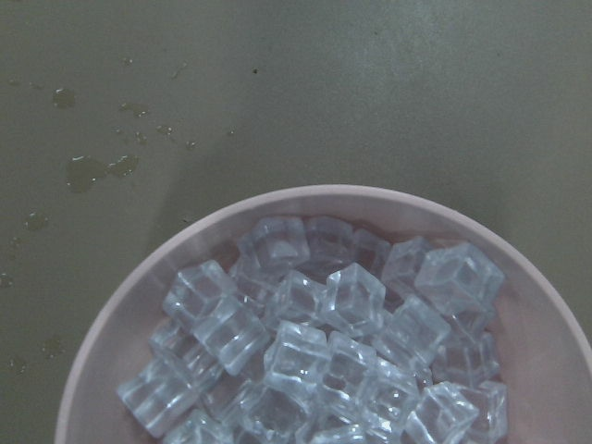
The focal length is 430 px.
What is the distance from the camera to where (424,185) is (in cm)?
25.0

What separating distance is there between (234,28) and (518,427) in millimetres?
254

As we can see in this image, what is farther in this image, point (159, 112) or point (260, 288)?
point (159, 112)

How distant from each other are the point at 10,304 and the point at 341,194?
21.2 cm

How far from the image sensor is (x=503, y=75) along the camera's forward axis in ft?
0.824

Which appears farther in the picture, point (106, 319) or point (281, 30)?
point (281, 30)

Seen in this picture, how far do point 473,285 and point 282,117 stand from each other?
0.464 feet

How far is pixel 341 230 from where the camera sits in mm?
197

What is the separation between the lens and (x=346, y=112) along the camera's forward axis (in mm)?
250

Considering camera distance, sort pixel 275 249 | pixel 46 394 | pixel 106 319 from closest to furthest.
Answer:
1. pixel 106 319
2. pixel 275 249
3. pixel 46 394

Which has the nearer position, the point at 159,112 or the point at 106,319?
the point at 106,319

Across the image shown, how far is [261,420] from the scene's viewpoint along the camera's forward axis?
0.624ft

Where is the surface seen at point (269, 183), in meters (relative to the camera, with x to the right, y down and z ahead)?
(-0.016, -0.022, 0.249)

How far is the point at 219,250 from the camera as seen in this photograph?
19.2cm

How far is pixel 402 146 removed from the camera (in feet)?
0.821

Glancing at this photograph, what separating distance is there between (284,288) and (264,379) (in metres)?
0.040

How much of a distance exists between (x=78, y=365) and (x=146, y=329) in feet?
0.135

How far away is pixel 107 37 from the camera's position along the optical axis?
0.249 meters

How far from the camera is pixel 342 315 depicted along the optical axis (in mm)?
192

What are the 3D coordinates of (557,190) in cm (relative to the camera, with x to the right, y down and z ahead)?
(15.3, -1.8, 25.1)

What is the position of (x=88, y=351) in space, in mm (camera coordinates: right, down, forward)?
(-73, 46, 149)

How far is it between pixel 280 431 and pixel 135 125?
182 millimetres

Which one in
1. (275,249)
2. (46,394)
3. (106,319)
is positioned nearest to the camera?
(106,319)
